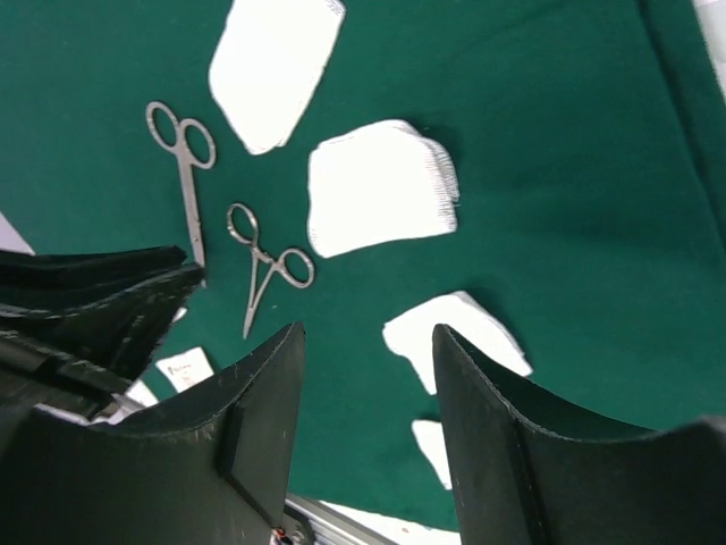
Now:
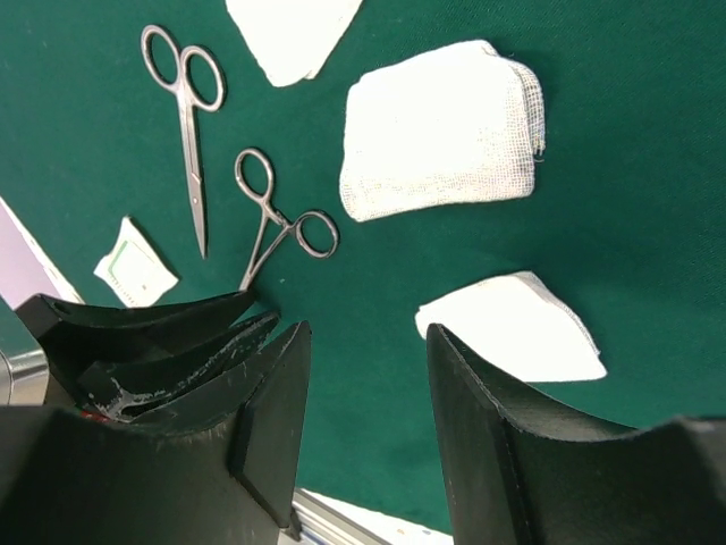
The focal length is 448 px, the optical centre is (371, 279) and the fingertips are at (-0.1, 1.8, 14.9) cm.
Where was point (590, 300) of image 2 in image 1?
[511, 311]
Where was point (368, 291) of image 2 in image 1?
[343, 313]
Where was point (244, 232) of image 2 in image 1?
[239, 270]
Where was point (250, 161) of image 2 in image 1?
[238, 213]
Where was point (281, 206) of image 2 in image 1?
[267, 247]
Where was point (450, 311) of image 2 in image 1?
[410, 326]
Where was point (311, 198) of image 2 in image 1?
[288, 239]
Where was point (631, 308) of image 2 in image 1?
[541, 315]
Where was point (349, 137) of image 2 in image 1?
[314, 192]
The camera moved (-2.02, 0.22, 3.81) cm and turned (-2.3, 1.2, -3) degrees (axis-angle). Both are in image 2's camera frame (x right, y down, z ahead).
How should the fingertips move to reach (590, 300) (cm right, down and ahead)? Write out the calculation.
In image 1: (511, 311)
Lens distortion: small
Corrected for the turn = (511, 311) rotated by (2.3, -1.2, 3) degrees = (499, 300)
Parallax in x = 499 − 590 = -91 px
Pixels from centre = 499 − 371 = 128 px
Depth = (focal length × move right − pixels from centre × move ahead) / parallax = (448 × (-2.02) − 128 × 3.81) / (-91) = (-904.96 − 487.68) / (-91) = -1392.64 / (-91) = 15.3 cm
Right of the camera = (x − centre x) × depth / focal length = (590 − 371) × 15.3 / 448 = 7.5 cm
Down from the camera = (y − centre y) × depth / focal length = (300 − 279) × 15.3 / 448 = 0.7 cm
Offset = (right, down, depth) − fingertips = (7.5, 0.7, 15.3) − (-0.1, 1.8, 14.9) = (7.6, -1.1, 0.4) cm
Between the fingers? no
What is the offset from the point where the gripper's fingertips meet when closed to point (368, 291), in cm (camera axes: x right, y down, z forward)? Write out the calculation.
In image 1: (343, 313)
Lens distortion: small
Corrected for the turn = (343, 313) rotated by (2.3, -1.2, 3) degrees = (332, 293)
Parallax in x = 332 − 368 = -36 px
Pixels from centre = 332 − 371 = -39 px
Depth = (focal length × move right − pixels from centre × move ahead) / parallax = (448 × (-2.02) − (-39) × 3.81) / (-36) = (-904.96 − (-148.59)) / (-36) = -756.37 / (-36) = 21.0 cm
Right of the camera = (x − centre x) × depth / focal length = (368 − 371) × 21.0 / 448 = -0.1 cm
Down from the camera = (y − centre y) × depth / focal length = (291 − 279) × 21.0 / 448 = 0.6 cm
Offset = (right, down, depth) − fingertips = (-0.1, 0.6, 21.0) − (-0.1, 1.8, 14.9) = (0.0, -1.2, 6.1) cm
Between the fingers? no
